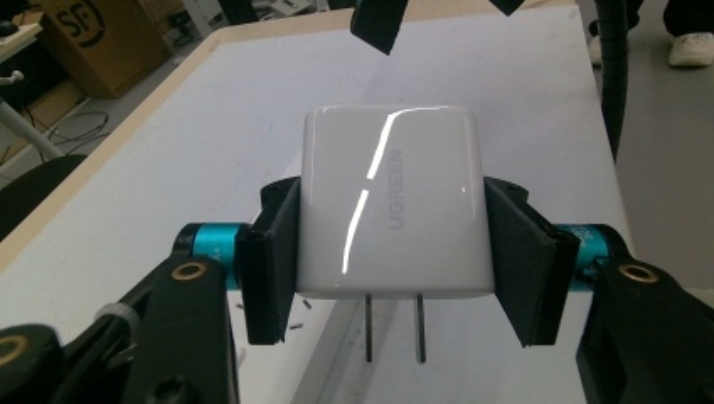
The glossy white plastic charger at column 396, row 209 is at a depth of 8.2 centimetres.
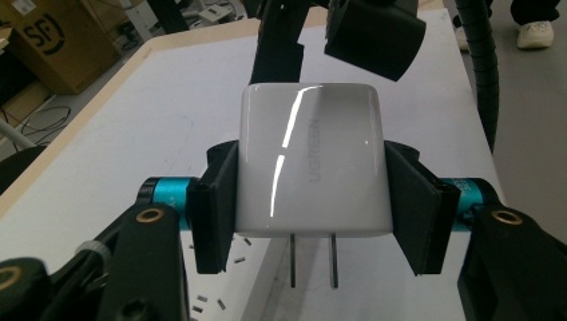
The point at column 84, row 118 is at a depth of 44.6 centimetres.
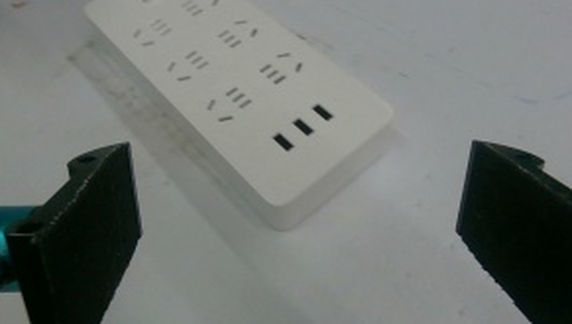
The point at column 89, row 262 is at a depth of 8.3 centimetres.
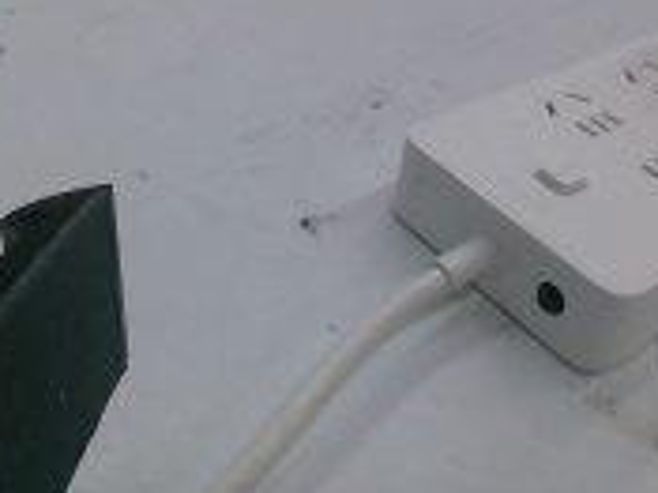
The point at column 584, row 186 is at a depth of 23.0 centimetres.
